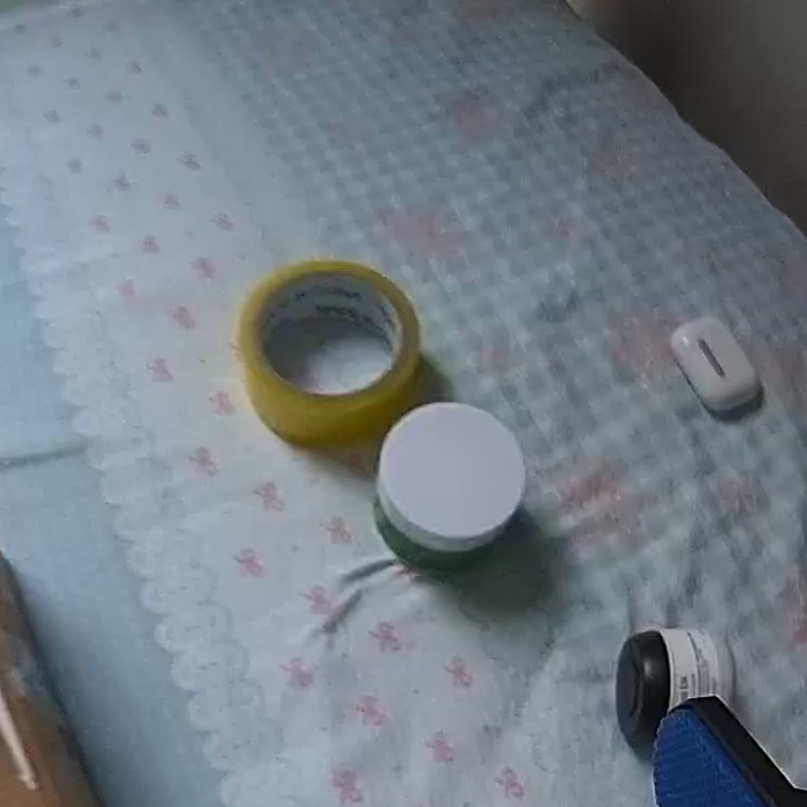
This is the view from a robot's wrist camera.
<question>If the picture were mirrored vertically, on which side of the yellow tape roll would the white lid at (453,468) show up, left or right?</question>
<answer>Right.</answer>
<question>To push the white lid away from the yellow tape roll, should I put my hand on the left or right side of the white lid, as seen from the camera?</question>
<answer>Left.</answer>
